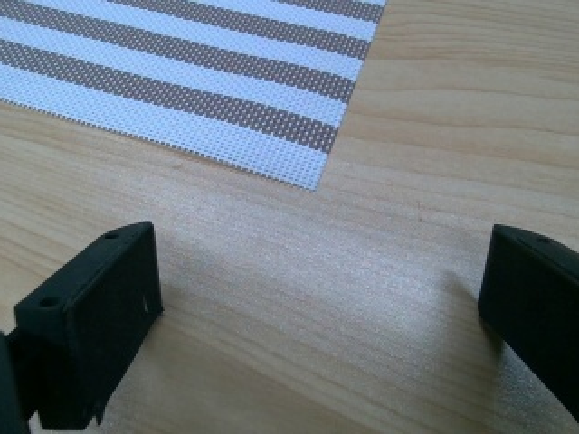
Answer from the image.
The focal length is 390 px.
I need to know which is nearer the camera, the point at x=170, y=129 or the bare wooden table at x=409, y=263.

The bare wooden table at x=409, y=263.

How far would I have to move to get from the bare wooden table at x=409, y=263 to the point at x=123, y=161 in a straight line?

9.1 cm.

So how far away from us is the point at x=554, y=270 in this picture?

6.9 cm.

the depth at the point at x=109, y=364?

6.7 cm.

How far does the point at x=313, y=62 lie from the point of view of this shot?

14.4 cm.

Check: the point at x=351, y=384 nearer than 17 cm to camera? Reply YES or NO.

YES.

